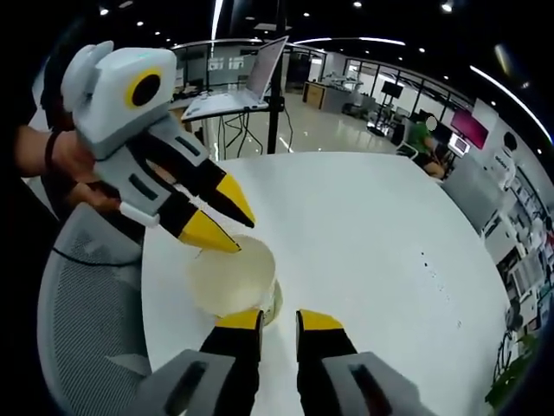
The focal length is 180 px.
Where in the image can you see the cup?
(225,277)

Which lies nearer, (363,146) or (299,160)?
(299,160)

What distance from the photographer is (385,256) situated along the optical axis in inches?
13.39

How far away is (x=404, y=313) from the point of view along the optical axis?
0.251m

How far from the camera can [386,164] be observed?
2.175 ft

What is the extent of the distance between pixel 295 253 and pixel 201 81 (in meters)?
5.918

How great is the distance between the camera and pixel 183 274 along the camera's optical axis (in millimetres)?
270

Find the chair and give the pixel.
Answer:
(86, 294)

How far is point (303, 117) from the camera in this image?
3.223 metres

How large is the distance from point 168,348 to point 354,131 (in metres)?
3.950

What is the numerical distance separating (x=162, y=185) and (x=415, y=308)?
0.445m

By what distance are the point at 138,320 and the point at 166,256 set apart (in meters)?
0.135

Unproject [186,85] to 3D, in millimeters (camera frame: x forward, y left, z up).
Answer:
(3693, 2700, 3957)

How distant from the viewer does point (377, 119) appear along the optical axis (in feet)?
10.975

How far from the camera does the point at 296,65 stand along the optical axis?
3980mm

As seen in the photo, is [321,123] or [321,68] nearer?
[321,123]

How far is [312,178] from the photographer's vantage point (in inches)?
19.46

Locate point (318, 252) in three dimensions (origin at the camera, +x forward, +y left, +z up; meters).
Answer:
(0.331, -0.074, -0.061)

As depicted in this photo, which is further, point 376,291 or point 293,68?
point 293,68

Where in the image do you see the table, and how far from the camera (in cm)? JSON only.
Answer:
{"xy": [372, 243], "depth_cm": 36.1}

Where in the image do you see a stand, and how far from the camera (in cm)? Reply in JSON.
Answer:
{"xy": [275, 104], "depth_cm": 59.3}
